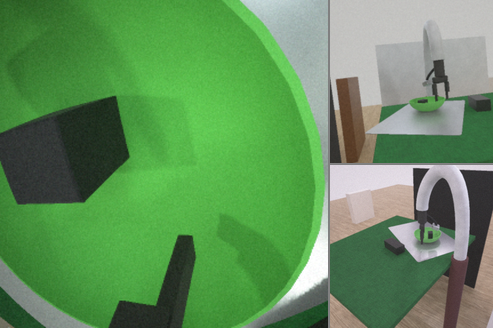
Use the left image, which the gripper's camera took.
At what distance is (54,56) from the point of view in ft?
0.343

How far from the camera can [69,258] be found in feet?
0.482

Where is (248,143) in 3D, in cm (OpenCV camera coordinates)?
(3.2, -0.8, 8.9)

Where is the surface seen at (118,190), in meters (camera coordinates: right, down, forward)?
(-0.026, 0.014, 0.133)

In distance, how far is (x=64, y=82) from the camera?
116mm

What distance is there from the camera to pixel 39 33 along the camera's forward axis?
0.303ft

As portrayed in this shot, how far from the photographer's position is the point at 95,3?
7.9cm

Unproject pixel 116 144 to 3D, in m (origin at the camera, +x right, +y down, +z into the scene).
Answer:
(-0.021, -0.009, 0.110)

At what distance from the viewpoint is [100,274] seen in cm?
14.5

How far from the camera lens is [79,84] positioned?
0.115 metres

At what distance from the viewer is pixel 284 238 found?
0.267 ft

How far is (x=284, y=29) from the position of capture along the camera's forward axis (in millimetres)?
83
